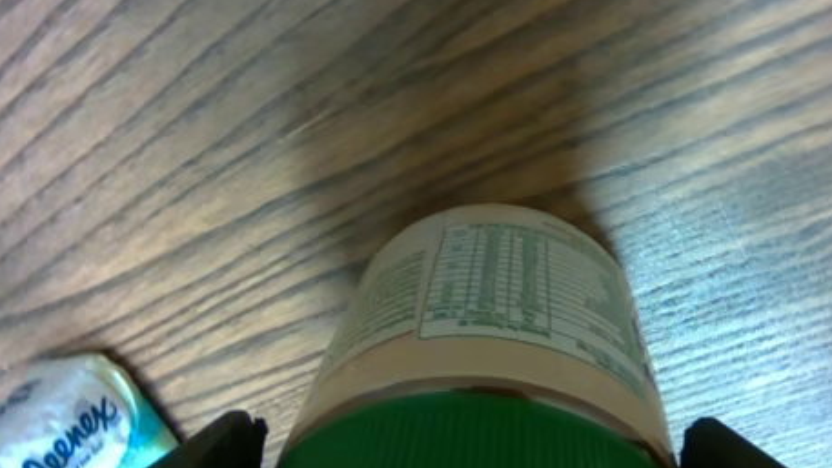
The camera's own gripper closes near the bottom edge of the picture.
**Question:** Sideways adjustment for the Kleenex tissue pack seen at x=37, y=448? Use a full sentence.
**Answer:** The lateral move that lines the hand up with the Kleenex tissue pack seen at x=37, y=448 is 10.4 cm left.

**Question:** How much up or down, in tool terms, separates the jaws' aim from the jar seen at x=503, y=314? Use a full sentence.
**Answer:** On the wrist cam picture, the jar seen at x=503, y=314 is away from where the fingers aim, vertically, by 2.1 cm up.

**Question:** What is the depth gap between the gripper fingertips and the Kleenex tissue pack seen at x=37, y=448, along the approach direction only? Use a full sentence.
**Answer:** The approach-axis offset between the TCP and the Kleenex tissue pack seen at x=37, y=448 is 2.9 cm.

